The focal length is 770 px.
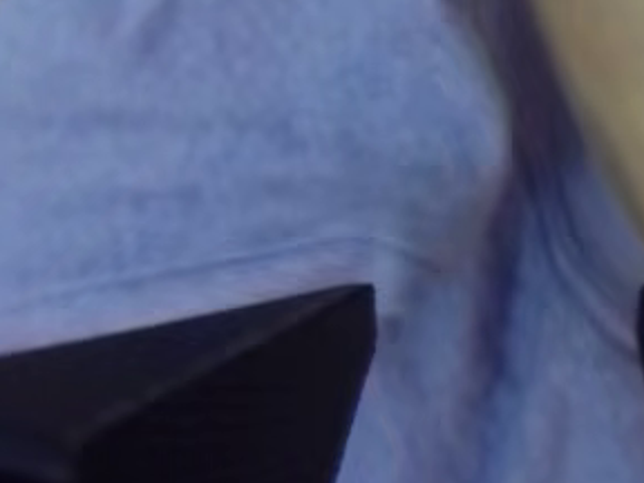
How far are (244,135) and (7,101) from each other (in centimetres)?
9.1

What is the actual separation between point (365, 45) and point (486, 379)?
80 mm

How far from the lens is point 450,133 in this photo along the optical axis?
150 mm

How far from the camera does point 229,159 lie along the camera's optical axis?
171 mm

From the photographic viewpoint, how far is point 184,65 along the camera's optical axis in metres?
0.191

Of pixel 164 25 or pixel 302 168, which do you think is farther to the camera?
pixel 164 25

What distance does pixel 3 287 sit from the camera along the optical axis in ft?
0.736

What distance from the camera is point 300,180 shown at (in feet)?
0.539

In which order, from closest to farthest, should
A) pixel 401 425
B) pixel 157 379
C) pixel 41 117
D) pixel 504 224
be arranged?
pixel 157 379
pixel 504 224
pixel 401 425
pixel 41 117

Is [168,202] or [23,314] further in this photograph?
[23,314]

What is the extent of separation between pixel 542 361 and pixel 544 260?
0.026m

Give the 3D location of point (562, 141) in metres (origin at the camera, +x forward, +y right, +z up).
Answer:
(0.168, 0.055, 0.022)

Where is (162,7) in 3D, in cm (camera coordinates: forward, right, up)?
(19.4, -4.4, 5.9)

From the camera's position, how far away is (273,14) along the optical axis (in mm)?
177

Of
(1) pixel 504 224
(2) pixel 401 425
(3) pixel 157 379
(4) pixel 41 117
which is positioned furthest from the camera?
(4) pixel 41 117

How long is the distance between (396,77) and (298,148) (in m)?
0.026

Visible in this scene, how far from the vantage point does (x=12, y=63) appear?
0.213 meters

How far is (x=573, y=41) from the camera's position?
0.564 ft

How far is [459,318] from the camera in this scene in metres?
0.164

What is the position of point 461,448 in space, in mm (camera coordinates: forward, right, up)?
(175, 31, -49)

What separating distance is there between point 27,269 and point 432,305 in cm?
12.5

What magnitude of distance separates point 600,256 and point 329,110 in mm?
67
